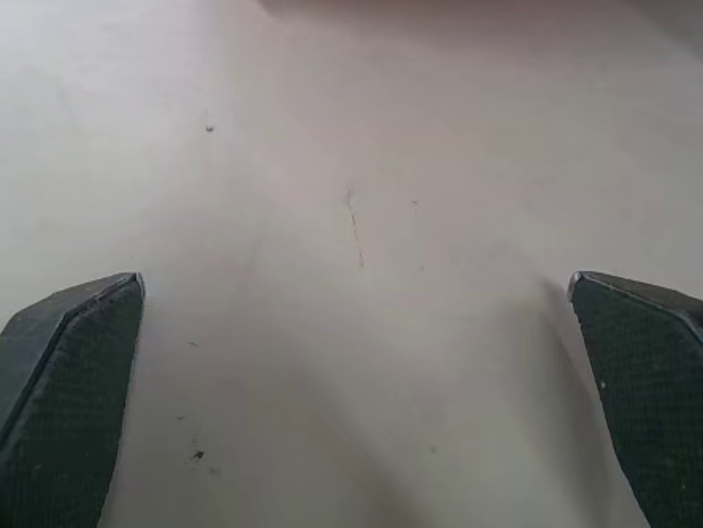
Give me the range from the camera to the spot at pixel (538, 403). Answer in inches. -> 4 in
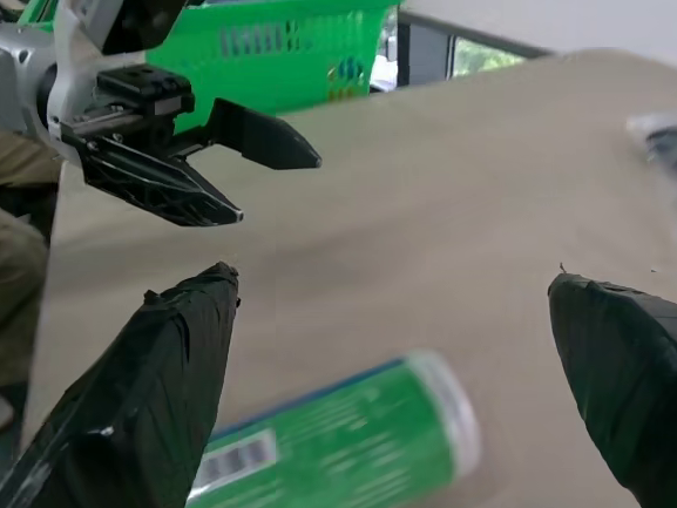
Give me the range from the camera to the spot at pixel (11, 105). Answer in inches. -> 10 in
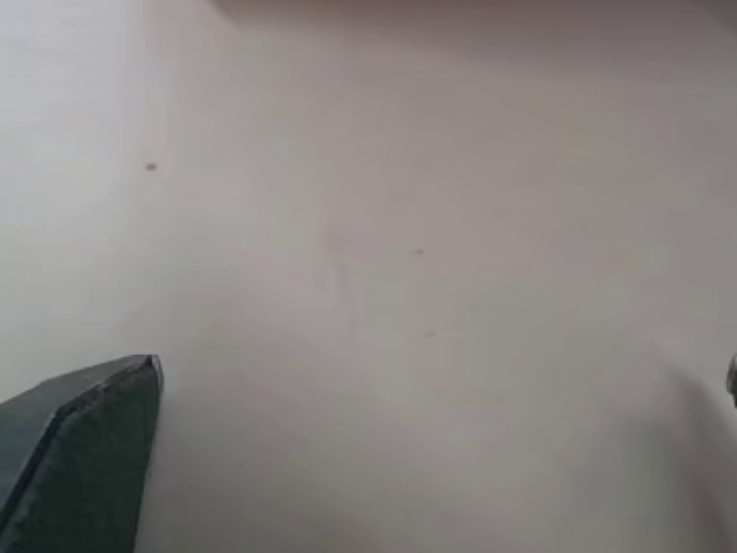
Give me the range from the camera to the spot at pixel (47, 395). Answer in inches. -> 3 in
